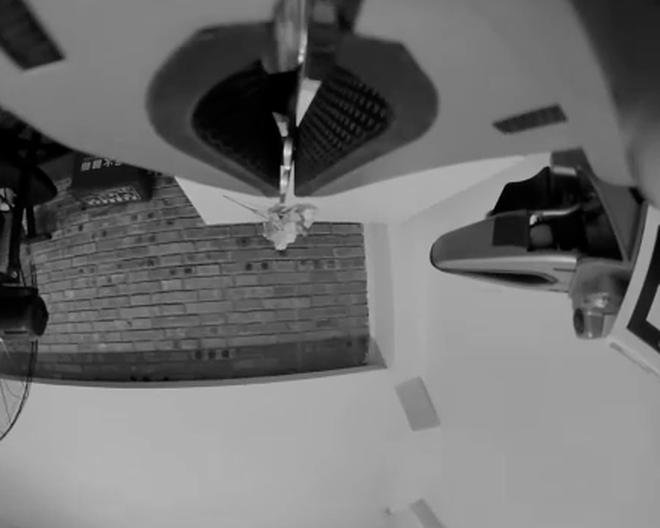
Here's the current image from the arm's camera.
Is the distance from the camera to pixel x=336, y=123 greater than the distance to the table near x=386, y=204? no
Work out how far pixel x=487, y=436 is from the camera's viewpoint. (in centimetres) 60.5 cm, roughly.
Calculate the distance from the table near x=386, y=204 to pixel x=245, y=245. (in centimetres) Roughly 64.5 cm in a straight line.
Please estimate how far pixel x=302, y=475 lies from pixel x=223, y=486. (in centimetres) Estimated: 41.1 cm.
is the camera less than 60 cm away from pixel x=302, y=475 no
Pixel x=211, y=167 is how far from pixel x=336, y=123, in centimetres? Roughly 4.8 cm in a straight line.
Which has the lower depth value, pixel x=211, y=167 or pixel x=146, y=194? The closer one is pixel x=211, y=167.
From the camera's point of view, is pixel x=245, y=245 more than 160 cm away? no
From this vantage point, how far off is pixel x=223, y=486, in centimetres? Roughly 71.2 cm from the viewpoint.
